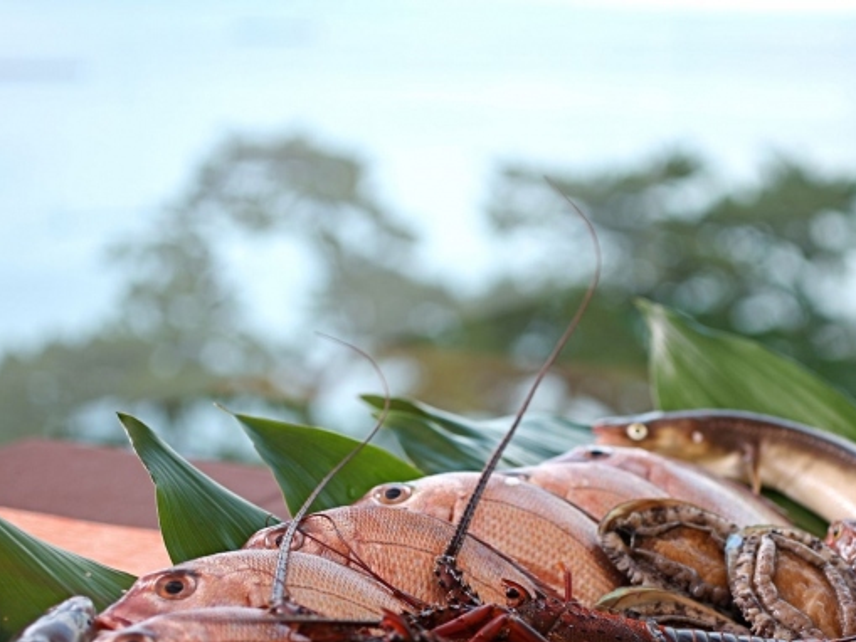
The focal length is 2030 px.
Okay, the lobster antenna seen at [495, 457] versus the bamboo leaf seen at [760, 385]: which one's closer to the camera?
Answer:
the lobster antenna
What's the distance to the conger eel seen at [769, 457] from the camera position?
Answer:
around 1.61 m
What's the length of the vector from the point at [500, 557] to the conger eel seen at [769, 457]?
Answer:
around 0.37 m
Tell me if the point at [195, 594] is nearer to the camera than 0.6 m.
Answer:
nope
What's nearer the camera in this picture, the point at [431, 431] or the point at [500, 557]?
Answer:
the point at [500, 557]
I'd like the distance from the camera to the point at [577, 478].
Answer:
around 1.45 m
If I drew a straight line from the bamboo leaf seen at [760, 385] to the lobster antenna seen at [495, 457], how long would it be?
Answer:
around 0.58 m
